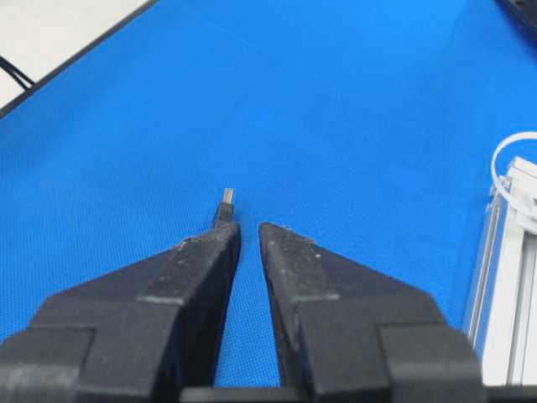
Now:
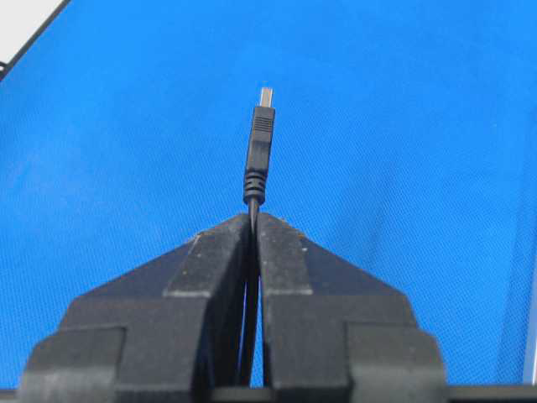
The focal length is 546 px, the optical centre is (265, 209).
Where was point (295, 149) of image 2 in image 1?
[284, 195]
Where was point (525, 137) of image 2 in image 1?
[478, 222]
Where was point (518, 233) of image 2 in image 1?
[463, 298]
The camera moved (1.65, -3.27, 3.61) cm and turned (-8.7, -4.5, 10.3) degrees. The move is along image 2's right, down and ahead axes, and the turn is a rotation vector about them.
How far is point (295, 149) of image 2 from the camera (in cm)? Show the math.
Match in image 1: (284, 195)
Lens distortion: small
With the camera's turn undone = (284, 195) rotated by (8.7, 4.5, -10.3) degrees = (317, 104)
Disparity in y = 104 - 149 = -45 px
Pixels from centre = 104 - 209 = -105 px
Depth = (focal length * move down - pixels from centre * move ahead) / disparity = (546 * (-3.27) - (-105) * 3.61) / (-45) = (-1785.42 - (-379.05)) / (-45) = -1406.37 / (-45) = 31.3 cm
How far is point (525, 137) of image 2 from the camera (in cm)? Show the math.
Match in image 1: (478, 222)
Lens distortion: small
With the camera's turn undone = (478, 222) rotated by (8.7, 4.5, -10.3) degrees = (523, 94)
Disparity in y = 94 - 137 = -43 px
Pixels from centre = 94 - 209 = -115 px
Depth = (focal length * move down - pixels from centre * move ahead) / disparity = (546 * (-3.27) - (-115) * 3.61) / (-43) = (-1785.42 - (-415.15)) / (-43) = -1370.27 / (-43) = 31.9 cm
